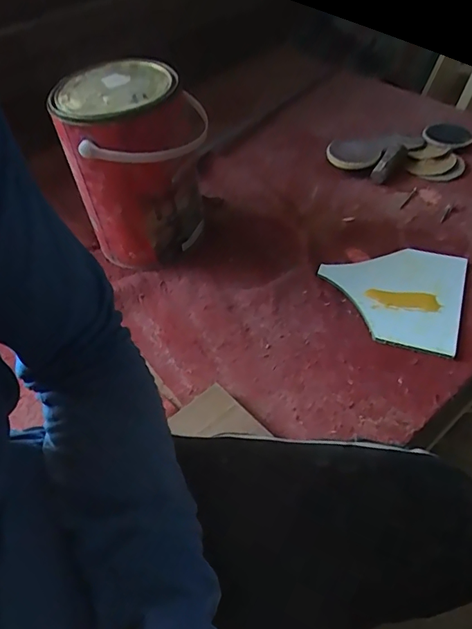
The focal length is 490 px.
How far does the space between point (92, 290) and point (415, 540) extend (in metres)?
0.32

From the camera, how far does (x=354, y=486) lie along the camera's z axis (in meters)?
0.41

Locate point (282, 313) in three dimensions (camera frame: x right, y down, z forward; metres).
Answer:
(0.066, -0.001, 0.686)

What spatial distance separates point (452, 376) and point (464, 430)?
839mm

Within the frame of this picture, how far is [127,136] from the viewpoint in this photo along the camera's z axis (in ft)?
1.92

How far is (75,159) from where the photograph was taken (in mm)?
629

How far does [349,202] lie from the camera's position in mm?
800

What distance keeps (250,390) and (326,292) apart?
19.2 cm

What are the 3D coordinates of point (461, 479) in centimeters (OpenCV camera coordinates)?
(21.8, 15.9, 47.0)

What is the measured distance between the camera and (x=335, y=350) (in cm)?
63.7

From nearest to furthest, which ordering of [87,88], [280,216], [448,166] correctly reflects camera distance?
[87,88], [280,216], [448,166]

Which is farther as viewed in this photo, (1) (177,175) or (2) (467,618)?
(2) (467,618)

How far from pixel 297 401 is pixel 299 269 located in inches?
8.56

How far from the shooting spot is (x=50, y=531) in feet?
1.02

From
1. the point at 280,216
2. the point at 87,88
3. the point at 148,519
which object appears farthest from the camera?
the point at 280,216

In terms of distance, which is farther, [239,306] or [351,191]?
[351,191]

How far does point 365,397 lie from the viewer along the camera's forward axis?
0.58 meters

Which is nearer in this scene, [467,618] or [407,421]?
[407,421]

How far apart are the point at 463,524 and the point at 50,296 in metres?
0.38

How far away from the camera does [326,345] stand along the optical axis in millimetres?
644

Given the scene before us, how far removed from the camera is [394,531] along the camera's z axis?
400 millimetres

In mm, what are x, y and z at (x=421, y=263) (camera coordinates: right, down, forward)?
(283, -79, 747)

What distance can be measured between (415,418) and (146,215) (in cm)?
43.9
